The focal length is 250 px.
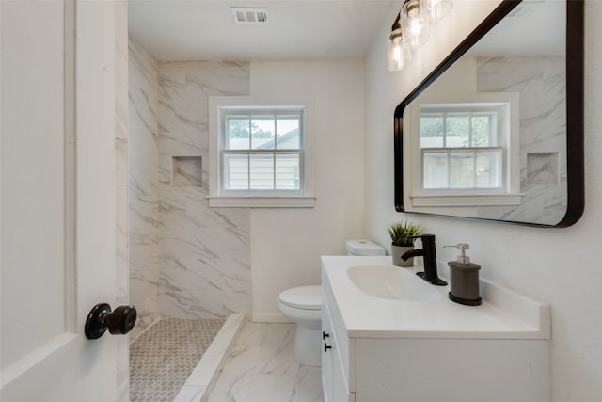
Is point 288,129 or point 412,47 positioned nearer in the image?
point 412,47

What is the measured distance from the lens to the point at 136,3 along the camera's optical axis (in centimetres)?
159

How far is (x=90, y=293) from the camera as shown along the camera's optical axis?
1.41 ft

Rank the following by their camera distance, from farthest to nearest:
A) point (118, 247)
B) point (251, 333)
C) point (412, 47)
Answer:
point (251, 333)
point (412, 47)
point (118, 247)

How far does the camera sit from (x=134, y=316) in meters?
0.48

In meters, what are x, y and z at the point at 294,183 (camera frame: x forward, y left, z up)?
(2.28, 0.06, 0.16)

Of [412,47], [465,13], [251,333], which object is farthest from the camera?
[251,333]

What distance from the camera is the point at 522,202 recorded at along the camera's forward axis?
662mm

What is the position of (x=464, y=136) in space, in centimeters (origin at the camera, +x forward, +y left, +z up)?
(92, -60, 24)

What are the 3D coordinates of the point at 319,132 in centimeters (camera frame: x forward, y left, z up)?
(222, -16, 61)

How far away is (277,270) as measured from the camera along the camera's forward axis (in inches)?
87.2

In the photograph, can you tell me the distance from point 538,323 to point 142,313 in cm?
239

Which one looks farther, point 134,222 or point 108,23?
point 134,222

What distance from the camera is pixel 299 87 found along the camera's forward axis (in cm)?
222

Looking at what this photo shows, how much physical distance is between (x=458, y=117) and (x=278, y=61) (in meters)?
1.75

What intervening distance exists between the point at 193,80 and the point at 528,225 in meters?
2.49

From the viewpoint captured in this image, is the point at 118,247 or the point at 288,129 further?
the point at 288,129

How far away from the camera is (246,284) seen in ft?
7.26

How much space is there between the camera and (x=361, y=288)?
3.59 ft

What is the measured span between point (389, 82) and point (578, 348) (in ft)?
4.92

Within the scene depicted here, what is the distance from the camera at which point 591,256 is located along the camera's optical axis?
513 millimetres

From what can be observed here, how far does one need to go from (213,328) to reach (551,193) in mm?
2234

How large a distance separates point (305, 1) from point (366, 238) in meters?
1.77
